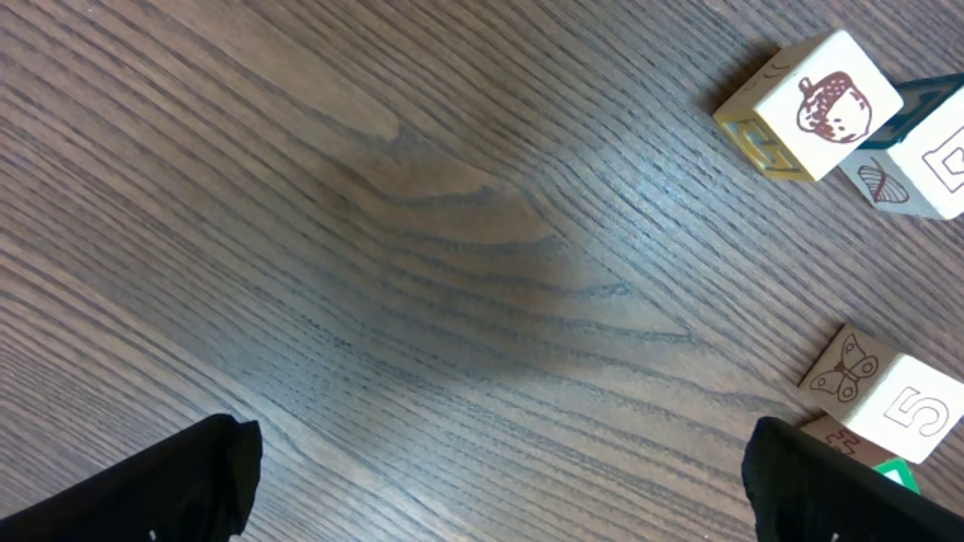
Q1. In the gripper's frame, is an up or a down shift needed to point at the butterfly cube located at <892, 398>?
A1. down

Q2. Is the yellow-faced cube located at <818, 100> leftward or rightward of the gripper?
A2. right

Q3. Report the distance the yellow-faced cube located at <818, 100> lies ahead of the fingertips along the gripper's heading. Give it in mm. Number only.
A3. 75

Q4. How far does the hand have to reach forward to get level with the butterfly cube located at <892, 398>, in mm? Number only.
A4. 54

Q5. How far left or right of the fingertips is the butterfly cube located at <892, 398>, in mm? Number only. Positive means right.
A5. 134

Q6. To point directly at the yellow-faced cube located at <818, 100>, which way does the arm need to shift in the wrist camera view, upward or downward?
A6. up

